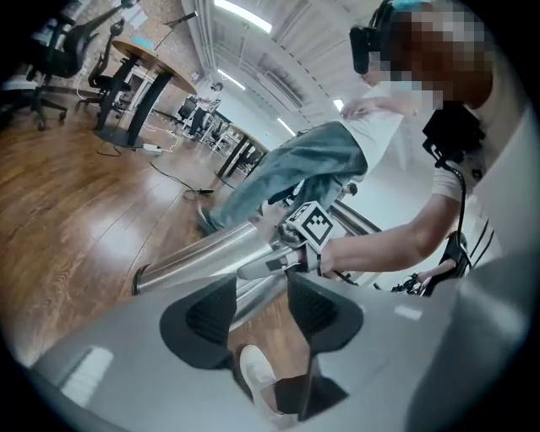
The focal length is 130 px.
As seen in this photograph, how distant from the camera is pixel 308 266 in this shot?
7.72 inches

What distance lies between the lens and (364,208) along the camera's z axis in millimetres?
2262

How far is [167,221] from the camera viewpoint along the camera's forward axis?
51.9 centimetres

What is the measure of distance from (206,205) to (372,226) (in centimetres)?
113.4

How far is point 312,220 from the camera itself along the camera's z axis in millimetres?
207

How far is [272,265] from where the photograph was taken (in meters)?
0.196

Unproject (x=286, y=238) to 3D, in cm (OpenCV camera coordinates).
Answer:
(3.0, 4.3, 23.4)

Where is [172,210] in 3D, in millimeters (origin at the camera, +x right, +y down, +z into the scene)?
(-527, -26, 593)

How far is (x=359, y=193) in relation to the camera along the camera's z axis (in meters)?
2.457

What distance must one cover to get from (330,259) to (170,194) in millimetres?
894

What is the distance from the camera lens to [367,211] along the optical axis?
86.61 inches

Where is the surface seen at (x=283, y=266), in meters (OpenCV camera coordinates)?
(0.022, 0.083, 0.200)

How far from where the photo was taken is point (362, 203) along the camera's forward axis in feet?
7.640

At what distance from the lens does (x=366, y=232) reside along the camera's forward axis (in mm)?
716
